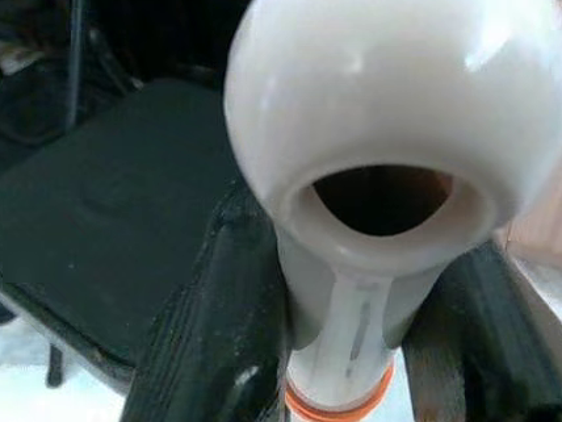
What's the range from the camera to the surface at [49, 293]? No need to be exact. Answer: In this image, the depth of the surface at [49, 293] is roughly 52 cm.
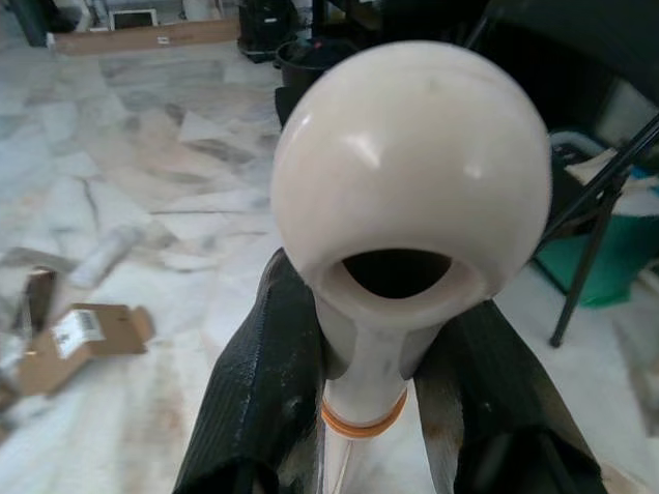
What's the range from the camera to the surface at [322, 332]? No need to be exact. Answer: In this image, the depth of the surface at [322, 332] is roughly 7 cm.
